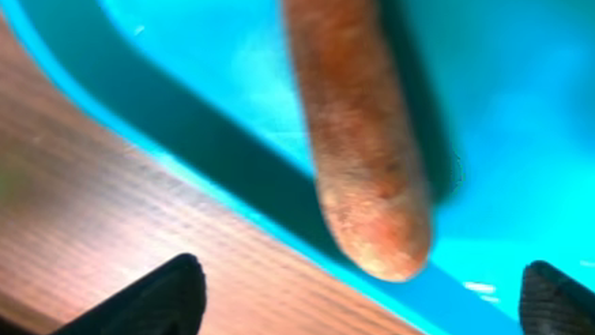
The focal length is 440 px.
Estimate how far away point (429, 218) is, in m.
0.120
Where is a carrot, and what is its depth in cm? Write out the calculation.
Location: (372, 184)
Opposite edges: (299, 85), (393, 66)
Size in pixels = √((393 - 299)² + (85 - 66)²) = 96 px
Physical size ≈ 2.3 cm
Depth = focal length × physical size / size in pixels = 440 × 2.3 / 96 = 10.5 cm
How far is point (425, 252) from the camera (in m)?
0.120
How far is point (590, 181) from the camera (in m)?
0.123
